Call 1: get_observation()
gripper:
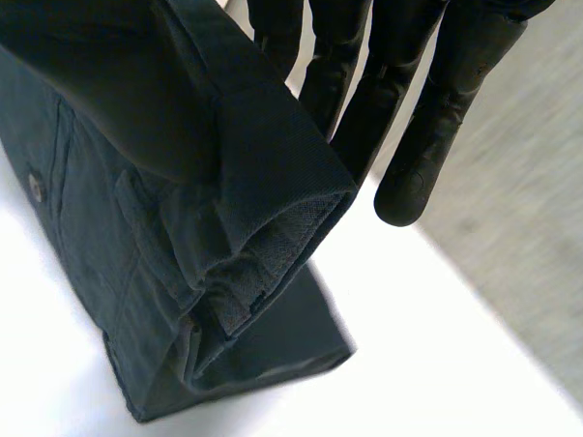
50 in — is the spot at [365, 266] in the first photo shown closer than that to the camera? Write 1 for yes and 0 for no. 1
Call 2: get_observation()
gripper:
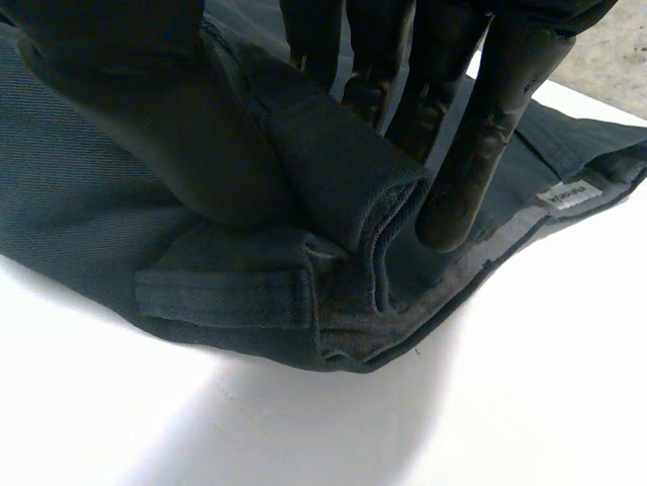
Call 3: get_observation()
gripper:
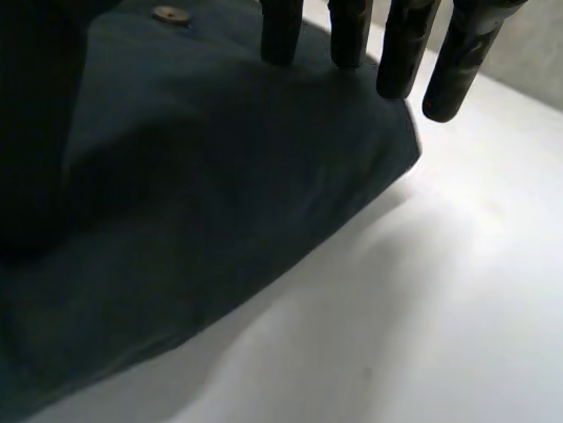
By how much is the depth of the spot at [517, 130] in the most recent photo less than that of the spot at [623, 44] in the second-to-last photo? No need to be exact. 3 in.
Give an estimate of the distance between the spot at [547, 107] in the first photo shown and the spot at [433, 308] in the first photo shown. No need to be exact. Approximately 14 in.
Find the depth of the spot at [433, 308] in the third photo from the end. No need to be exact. Approximately 23 in.
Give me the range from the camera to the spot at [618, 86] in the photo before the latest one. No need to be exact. Approximately 23 in.
